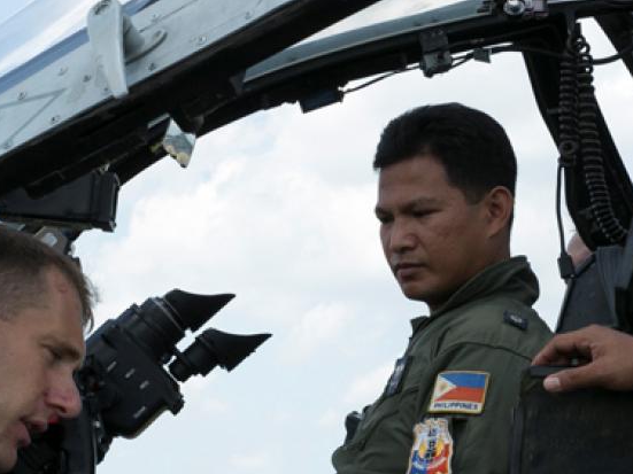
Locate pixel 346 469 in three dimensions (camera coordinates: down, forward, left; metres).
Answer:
(0.49, 3.21, -0.06)

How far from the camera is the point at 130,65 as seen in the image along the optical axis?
2424 millimetres

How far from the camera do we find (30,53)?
2.63 m

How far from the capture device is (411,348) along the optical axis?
3.24 meters

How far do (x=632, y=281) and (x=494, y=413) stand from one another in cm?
37

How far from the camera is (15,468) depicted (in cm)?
304

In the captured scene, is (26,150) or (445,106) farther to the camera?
(445,106)

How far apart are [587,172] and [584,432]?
3.84 ft

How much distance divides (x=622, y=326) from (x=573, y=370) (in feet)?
1.61

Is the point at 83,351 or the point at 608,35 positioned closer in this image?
the point at 83,351

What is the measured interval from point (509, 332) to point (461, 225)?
0.42 metres

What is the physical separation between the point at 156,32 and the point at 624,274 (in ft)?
3.41

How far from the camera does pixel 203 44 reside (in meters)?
2.36

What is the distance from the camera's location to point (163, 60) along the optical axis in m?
2.40

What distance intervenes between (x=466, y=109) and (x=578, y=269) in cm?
52

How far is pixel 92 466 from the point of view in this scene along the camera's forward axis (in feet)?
10.1

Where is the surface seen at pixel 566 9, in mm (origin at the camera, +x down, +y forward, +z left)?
(-513, 3454, -566)

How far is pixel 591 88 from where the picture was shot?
11.8ft

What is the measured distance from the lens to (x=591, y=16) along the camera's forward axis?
3494 millimetres

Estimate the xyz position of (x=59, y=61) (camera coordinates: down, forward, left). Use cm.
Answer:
(-29, 253, 42)

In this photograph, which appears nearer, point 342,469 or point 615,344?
point 615,344
